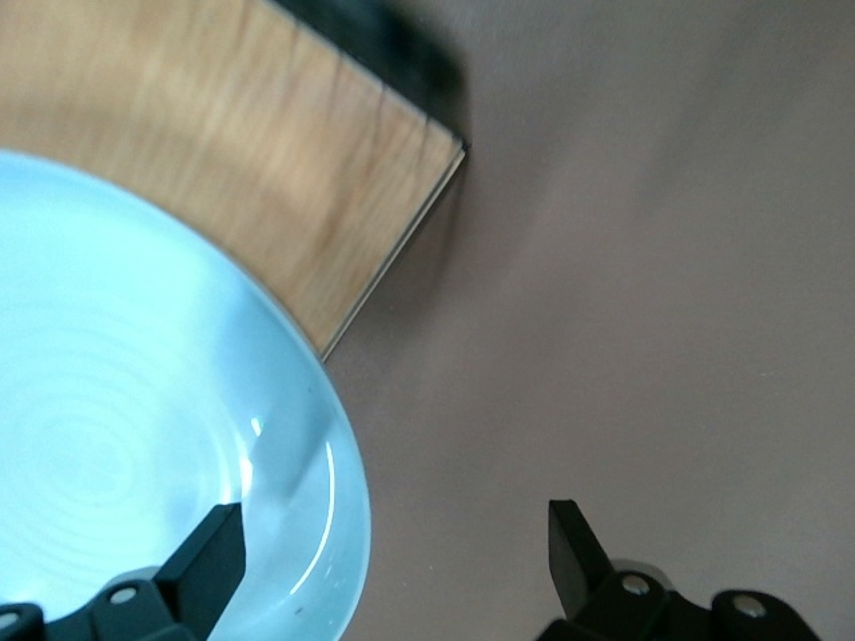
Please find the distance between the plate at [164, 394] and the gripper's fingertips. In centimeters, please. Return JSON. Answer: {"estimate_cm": 7.8}
